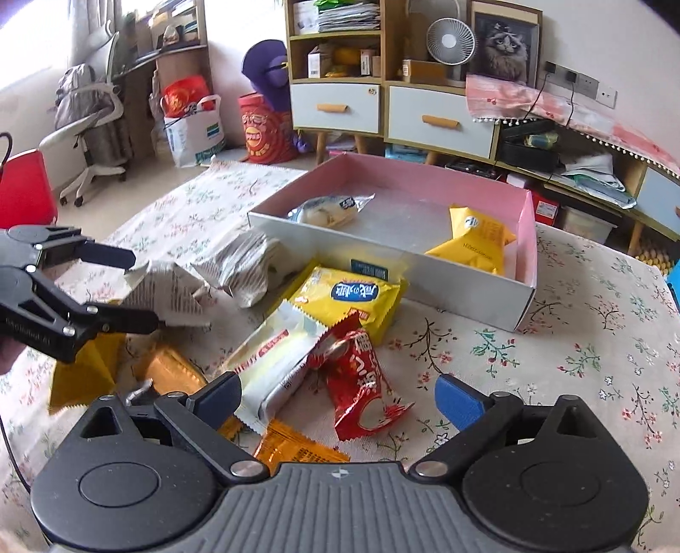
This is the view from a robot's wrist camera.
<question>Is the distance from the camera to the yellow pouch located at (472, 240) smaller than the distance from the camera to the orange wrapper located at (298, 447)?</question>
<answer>No.</answer>
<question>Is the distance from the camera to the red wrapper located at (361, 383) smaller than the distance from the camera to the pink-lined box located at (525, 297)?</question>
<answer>Yes.</answer>
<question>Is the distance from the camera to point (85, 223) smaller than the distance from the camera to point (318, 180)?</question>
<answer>No.</answer>
